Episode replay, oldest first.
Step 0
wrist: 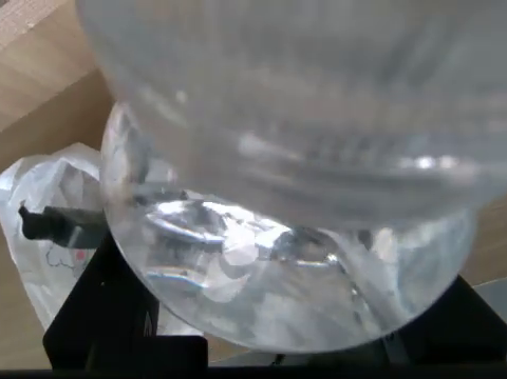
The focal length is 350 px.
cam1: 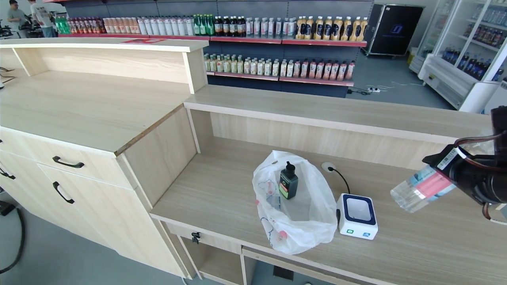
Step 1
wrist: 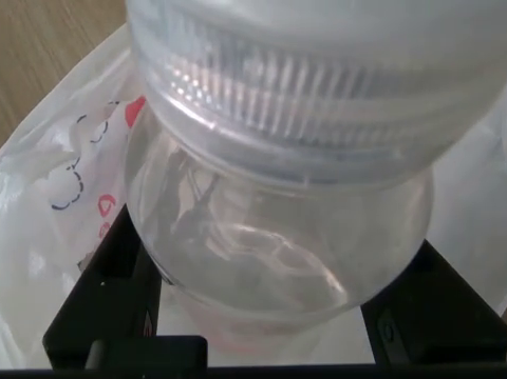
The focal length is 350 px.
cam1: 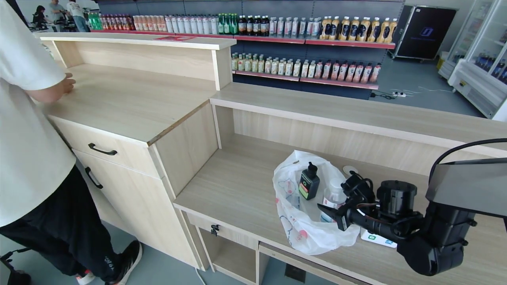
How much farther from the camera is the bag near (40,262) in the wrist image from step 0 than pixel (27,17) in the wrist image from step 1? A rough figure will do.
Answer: 8 inches.
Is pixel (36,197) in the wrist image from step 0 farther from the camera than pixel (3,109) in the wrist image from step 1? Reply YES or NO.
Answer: YES.
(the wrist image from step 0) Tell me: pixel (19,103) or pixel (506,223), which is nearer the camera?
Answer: Pixel (506,223).
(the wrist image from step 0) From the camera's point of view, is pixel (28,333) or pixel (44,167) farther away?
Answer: Pixel (28,333).
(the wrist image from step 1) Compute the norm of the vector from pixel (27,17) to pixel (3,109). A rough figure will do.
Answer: 4 inches.
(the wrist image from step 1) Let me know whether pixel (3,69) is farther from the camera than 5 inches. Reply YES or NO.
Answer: YES.
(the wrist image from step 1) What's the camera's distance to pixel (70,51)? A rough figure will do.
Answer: 10 inches.
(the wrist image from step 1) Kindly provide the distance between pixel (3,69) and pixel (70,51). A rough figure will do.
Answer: 2 inches.
